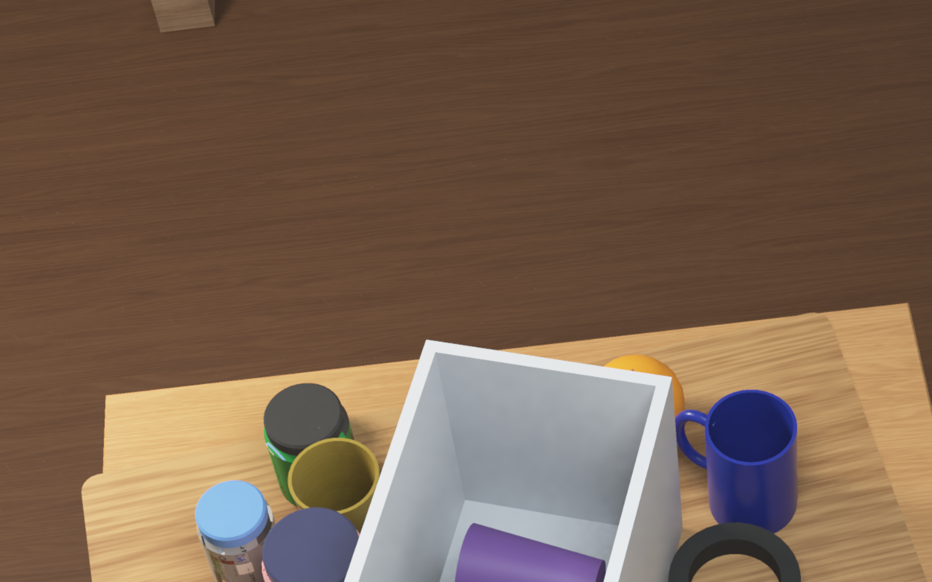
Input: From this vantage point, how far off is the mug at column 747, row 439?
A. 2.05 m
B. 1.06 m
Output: A.
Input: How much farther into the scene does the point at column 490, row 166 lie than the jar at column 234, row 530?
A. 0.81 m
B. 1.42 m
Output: B.
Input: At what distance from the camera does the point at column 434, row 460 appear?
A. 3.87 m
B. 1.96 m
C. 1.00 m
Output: B.
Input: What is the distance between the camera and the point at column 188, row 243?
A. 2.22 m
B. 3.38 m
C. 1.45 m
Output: B.
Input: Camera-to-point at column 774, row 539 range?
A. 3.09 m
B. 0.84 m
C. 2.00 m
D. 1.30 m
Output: C.
